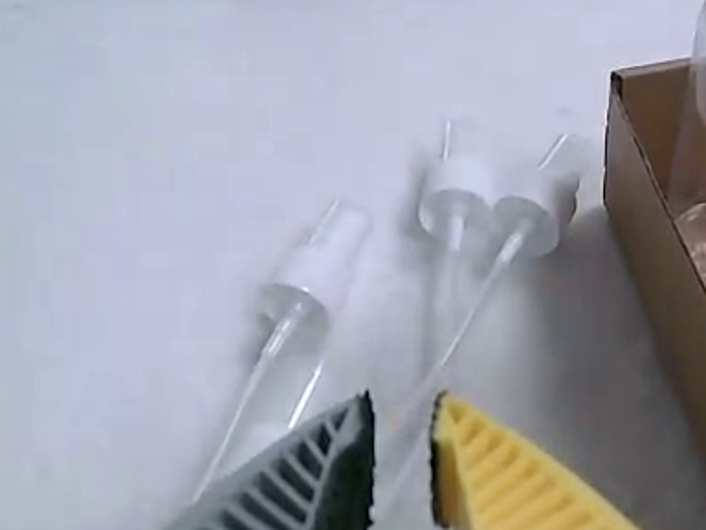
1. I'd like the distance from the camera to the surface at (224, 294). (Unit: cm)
27.3 centimeters, roughly.
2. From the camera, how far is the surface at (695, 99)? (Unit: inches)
Somewhere near 8.2 inches.
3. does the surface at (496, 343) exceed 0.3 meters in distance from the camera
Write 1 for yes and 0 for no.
0
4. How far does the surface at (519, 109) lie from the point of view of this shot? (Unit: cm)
Its depth is about 31.8 centimeters.
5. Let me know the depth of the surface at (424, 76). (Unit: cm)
Close to 34.3 centimeters.
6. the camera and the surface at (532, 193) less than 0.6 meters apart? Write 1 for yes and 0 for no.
1
